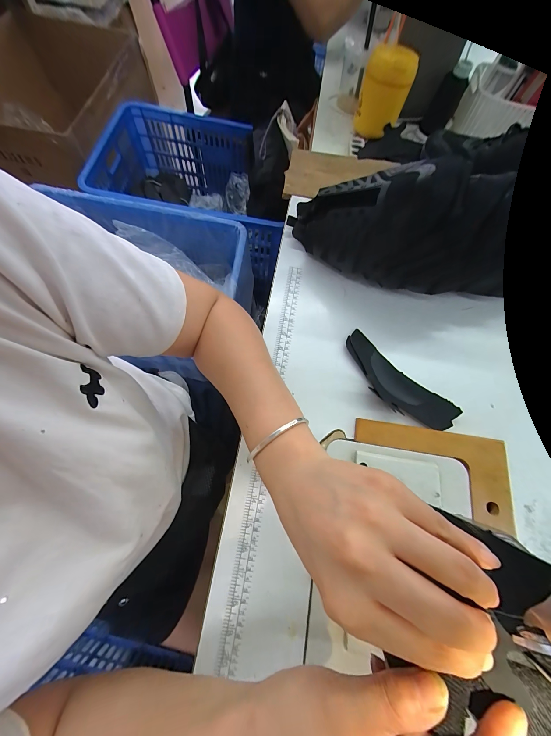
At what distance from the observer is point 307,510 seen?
155 millimetres

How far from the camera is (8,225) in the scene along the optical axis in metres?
0.13

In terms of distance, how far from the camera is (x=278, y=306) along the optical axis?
16.16 inches

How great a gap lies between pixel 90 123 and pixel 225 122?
38.5cm

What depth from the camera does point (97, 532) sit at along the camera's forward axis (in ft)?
0.66

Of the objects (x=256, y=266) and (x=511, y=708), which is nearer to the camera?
(x=511, y=708)

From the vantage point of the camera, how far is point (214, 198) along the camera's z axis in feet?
3.28

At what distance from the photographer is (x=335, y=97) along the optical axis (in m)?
0.63

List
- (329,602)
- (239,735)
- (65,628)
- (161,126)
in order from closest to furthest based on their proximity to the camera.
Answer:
(329,602)
(239,735)
(65,628)
(161,126)

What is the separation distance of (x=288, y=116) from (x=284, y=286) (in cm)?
48.3

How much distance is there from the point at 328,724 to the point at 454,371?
40.7cm

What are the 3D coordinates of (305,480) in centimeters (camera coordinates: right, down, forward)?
(2.0, 7.4, 17.1)

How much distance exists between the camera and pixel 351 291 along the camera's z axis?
0.42 m

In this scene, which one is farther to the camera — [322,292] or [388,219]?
[322,292]

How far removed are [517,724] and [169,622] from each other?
449mm

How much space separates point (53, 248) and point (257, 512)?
315 mm

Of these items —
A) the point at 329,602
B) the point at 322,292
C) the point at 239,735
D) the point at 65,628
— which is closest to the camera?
the point at 329,602

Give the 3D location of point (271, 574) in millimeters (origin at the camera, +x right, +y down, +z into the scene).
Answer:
(-4, 236, 299)

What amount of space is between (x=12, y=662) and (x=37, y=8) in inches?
75.46

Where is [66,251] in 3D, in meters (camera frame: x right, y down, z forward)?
(-0.129, -0.071, 0.161)

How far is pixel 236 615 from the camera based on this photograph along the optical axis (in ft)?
0.93

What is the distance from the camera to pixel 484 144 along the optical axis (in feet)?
1.49

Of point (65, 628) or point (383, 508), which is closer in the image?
point (383, 508)
